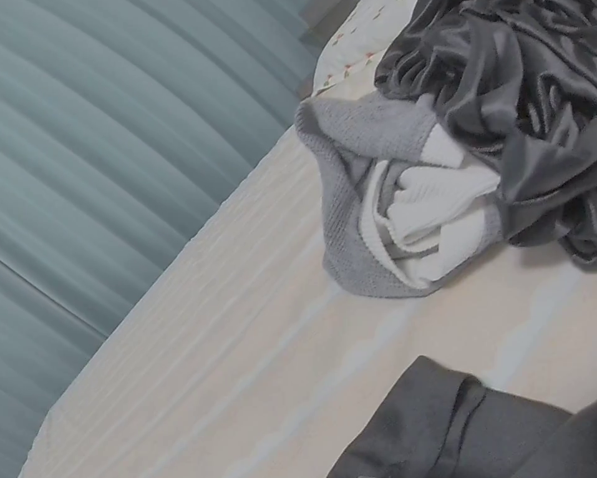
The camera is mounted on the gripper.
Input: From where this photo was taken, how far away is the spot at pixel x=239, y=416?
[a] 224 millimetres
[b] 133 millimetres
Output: a
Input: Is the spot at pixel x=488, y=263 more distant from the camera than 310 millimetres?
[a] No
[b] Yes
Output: a
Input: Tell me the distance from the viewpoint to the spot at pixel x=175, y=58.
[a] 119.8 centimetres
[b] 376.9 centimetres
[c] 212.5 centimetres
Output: a
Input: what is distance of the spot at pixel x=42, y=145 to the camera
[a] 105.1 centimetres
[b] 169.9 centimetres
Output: a
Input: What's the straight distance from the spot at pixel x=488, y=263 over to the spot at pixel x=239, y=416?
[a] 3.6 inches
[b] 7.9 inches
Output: b
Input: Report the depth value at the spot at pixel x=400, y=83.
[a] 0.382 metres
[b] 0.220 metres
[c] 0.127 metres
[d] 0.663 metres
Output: b
